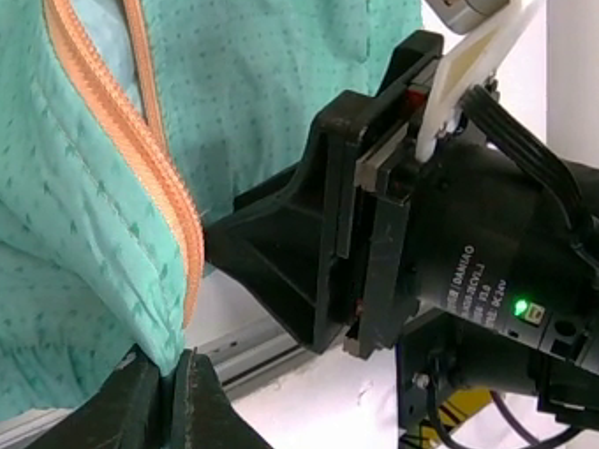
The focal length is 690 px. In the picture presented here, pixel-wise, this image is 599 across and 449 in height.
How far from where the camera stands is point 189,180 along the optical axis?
1.000ft

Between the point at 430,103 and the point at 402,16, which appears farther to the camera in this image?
the point at 402,16

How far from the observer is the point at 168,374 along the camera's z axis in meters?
0.126

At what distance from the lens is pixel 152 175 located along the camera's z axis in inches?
5.09

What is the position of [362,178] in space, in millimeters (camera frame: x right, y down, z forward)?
(18, -13, 213)

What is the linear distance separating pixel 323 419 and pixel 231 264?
0.148 meters

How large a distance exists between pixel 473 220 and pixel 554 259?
0.026 meters

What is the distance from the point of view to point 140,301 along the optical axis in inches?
5.01

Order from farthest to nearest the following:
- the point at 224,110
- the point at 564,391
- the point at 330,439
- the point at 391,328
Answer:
the point at 564,391 → the point at 330,439 → the point at 224,110 → the point at 391,328

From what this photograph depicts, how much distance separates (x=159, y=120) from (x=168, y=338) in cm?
17.7

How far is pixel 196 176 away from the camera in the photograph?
12.12 inches

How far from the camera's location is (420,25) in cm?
45.0

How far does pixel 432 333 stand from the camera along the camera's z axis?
50.0 centimetres

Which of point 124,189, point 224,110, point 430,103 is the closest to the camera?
point 124,189

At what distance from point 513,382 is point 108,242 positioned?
17.11 inches

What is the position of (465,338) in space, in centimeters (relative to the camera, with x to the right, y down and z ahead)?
(12.1, 8.5, 52.5)

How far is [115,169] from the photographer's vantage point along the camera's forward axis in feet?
0.418

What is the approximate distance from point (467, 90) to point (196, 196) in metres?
0.135

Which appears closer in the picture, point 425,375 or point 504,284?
point 504,284

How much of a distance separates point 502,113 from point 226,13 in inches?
6.00

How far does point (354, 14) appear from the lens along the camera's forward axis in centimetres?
40.2

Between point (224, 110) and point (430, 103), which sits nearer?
point (430, 103)

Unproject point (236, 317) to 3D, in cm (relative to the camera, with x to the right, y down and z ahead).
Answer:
(-3.1, 4.6, 33.9)
